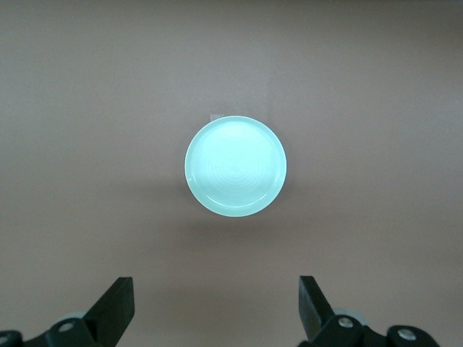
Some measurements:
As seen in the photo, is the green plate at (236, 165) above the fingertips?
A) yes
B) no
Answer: A
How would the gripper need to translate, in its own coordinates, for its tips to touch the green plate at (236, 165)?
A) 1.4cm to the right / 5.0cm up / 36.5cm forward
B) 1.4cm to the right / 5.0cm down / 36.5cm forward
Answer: A
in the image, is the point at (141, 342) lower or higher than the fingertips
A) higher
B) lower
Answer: B
